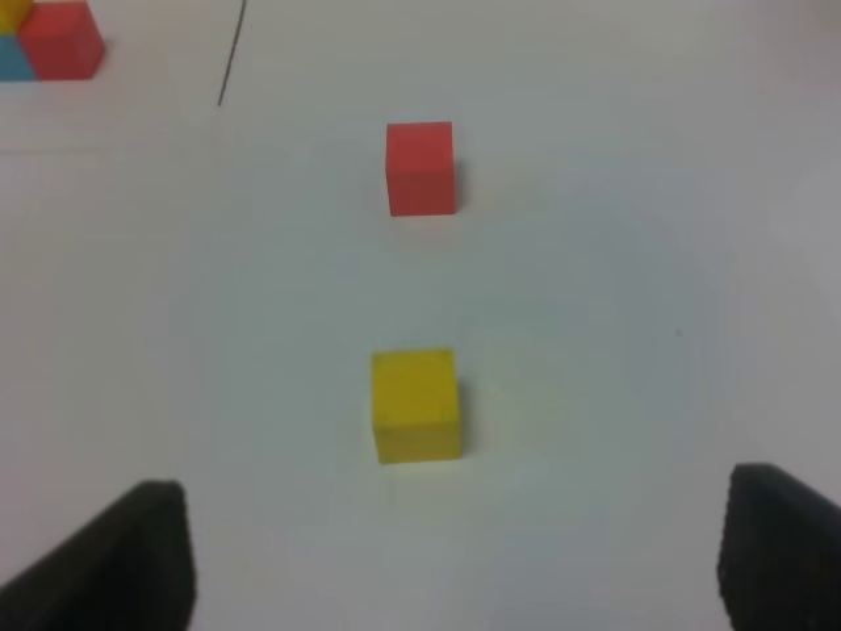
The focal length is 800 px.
the red cube @ 421,167 width across: 3.9 cm
straight-line distance the red cube @ 421,167 to the yellow cube @ 417,404: 15.8 cm
depth reading for the red cube @ 421,167: 46.6 cm
length estimate for the red cube @ 421,167: 5.5 cm
the yellow cube @ 417,404 camera depth: 37.3 cm
